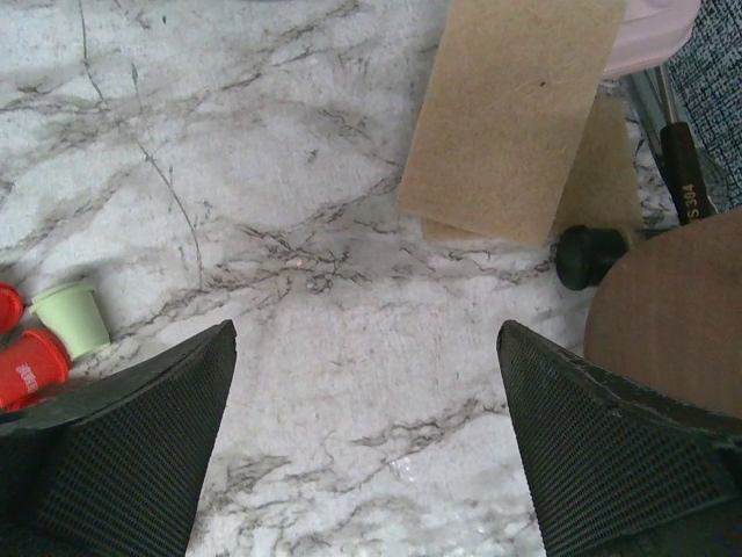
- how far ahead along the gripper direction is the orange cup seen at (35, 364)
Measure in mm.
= 45
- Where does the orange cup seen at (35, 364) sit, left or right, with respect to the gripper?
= left
